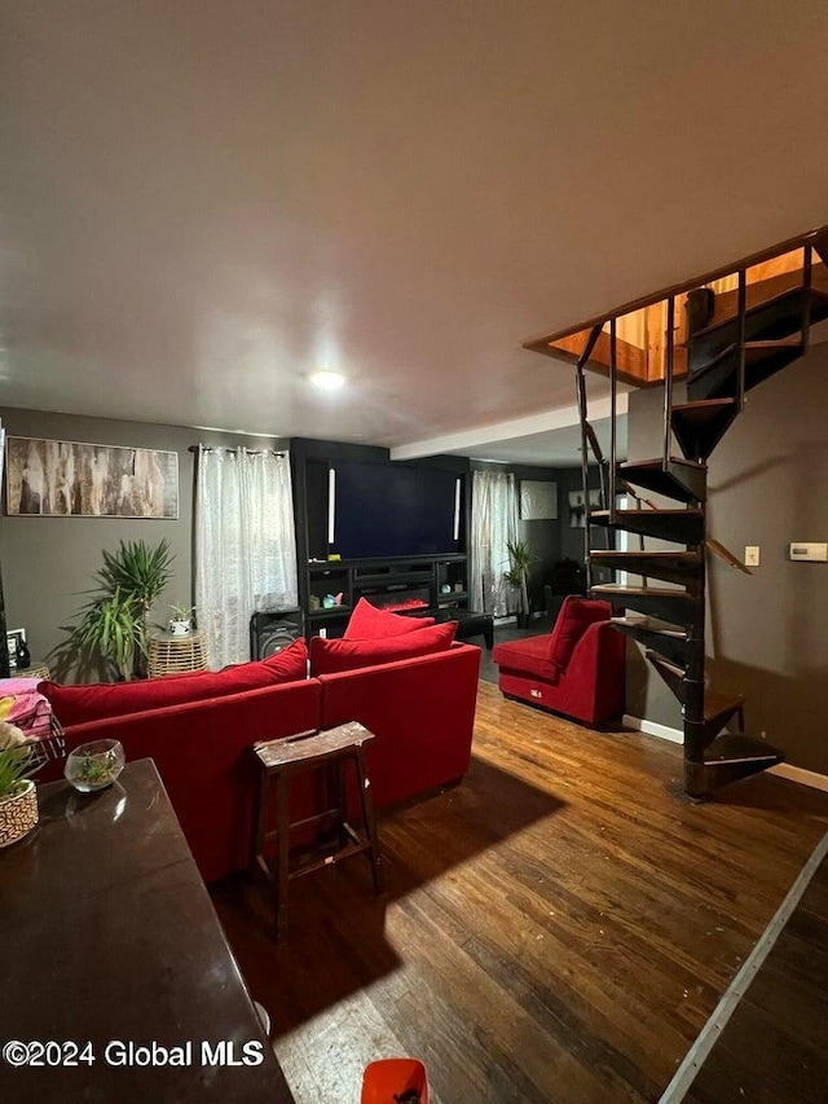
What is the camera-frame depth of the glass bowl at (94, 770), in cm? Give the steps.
Opposite edges: (64, 767), (124, 767)
Actual span across the line of sight ~ 15.4 cm
Apparent span = 124 - 64 = 60 px
Focal length ~ 480 px
Depth = focal length * actual span / apparent span = 480 * 15.4 / 60 = 123.2 cm
